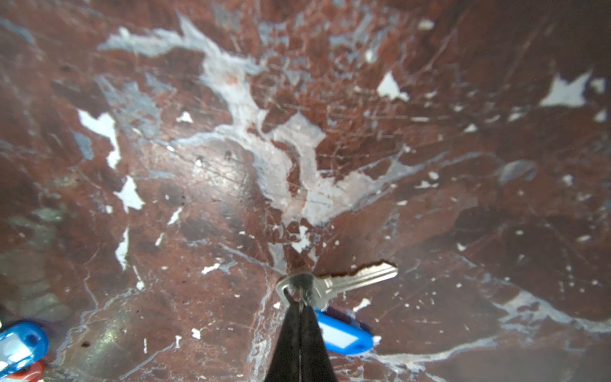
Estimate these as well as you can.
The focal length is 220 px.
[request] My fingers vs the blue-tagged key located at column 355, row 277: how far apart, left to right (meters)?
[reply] 0.027 m to the right
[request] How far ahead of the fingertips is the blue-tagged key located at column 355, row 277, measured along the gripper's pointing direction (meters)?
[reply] Around 0.007 m
